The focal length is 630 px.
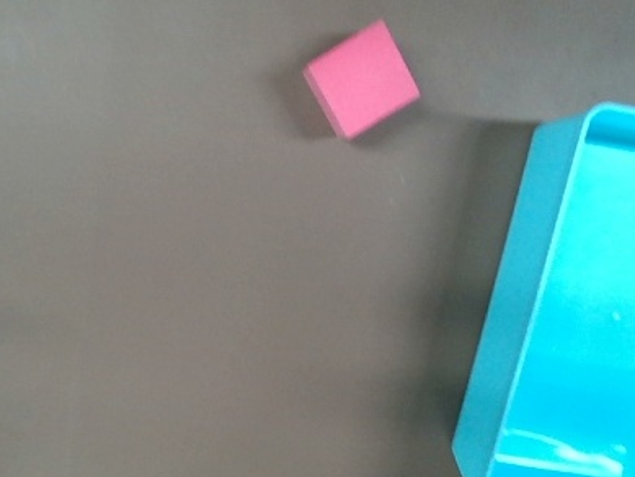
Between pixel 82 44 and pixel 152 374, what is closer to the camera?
pixel 82 44

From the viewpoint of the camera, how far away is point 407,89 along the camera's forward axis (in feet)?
1.52

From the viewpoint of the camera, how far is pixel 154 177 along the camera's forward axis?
516mm

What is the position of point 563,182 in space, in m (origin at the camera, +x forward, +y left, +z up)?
(0.452, -0.166, 0.038)

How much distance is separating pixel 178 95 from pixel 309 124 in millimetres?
108

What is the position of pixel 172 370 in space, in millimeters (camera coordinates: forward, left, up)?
(544, 129, -117)

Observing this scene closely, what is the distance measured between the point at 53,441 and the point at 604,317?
502mm

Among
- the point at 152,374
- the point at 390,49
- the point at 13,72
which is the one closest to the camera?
the point at 390,49

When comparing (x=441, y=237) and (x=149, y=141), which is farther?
(x=441, y=237)

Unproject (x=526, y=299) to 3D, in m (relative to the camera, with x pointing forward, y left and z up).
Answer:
(0.477, -0.151, -0.046)

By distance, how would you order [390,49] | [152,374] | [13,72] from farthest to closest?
[152,374]
[13,72]
[390,49]

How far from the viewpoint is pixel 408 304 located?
1.816 feet

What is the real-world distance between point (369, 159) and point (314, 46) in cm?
10.0

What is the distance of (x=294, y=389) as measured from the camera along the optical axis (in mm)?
558

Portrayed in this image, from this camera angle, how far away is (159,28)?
497 millimetres

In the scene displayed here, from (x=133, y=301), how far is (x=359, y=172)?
0.22 metres

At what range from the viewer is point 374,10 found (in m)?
0.51

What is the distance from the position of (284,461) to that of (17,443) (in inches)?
9.73

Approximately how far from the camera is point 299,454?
569mm

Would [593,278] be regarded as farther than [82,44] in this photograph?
Yes

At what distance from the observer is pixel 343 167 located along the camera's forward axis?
20.82 inches

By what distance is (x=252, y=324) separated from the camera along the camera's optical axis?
0.54m

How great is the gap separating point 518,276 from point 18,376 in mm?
431
